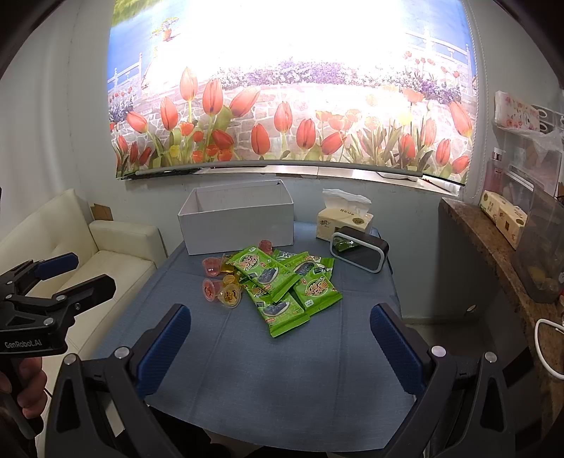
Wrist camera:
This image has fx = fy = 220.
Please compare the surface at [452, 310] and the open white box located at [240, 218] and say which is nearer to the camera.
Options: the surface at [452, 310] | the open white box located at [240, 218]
the open white box located at [240, 218]
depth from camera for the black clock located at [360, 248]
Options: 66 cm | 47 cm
47 cm
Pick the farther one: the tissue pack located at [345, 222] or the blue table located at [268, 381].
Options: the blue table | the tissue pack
the tissue pack
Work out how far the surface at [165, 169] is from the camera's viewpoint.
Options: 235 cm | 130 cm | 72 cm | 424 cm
72 cm
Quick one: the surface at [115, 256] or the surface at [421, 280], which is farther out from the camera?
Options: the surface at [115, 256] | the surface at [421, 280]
the surface at [115, 256]
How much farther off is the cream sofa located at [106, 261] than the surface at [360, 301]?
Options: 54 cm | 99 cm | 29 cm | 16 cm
54 cm
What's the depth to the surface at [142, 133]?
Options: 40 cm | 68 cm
68 cm
